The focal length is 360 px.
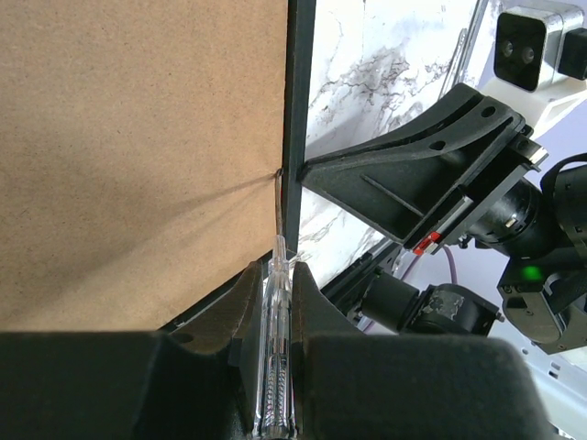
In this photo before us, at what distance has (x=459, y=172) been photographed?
0.214 meters

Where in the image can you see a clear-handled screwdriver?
(275,348)

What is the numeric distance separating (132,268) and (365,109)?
21.0cm

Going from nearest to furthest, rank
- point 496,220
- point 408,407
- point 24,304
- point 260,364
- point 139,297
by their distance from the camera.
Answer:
point 408,407
point 260,364
point 24,304
point 139,297
point 496,220

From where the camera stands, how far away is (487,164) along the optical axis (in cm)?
21.0

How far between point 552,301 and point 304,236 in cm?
19.3

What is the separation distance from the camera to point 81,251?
0.130m

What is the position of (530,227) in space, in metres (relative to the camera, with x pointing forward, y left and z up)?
(0.255, -0.167, -0.002)

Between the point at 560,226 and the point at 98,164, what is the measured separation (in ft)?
0.909

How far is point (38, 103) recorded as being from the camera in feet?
0.331

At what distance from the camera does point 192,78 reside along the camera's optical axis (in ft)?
0.447

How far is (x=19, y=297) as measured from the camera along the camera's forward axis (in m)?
0.119

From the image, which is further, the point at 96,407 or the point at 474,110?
the point at 474,110

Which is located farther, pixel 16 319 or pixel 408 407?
pixel 16 319

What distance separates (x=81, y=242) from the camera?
128 millimetres

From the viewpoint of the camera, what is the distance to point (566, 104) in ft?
0.685

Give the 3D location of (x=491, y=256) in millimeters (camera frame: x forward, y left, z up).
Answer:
(654, -356, -58)

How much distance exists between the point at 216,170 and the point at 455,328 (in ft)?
1.054
